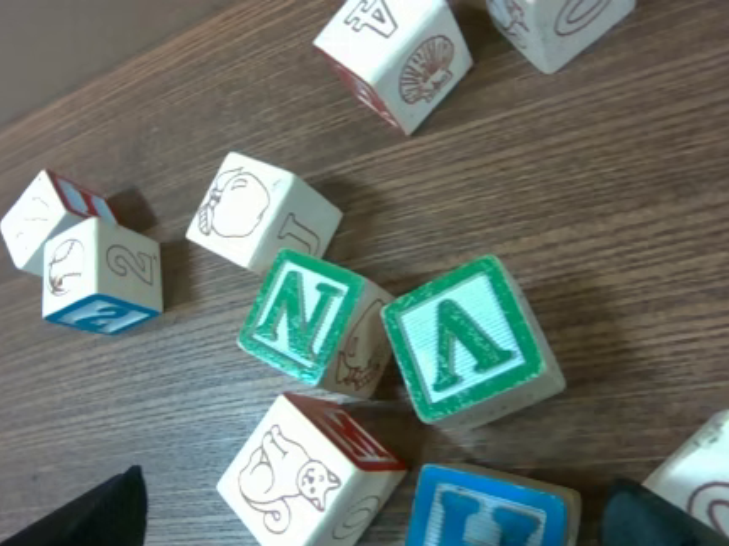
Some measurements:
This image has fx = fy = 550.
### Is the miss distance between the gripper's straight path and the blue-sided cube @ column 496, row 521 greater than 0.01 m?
Yep

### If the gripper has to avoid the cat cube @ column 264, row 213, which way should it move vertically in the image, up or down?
Down

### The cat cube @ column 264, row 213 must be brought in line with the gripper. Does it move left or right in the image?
Right

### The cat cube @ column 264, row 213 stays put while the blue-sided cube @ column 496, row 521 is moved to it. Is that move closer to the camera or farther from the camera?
Farther

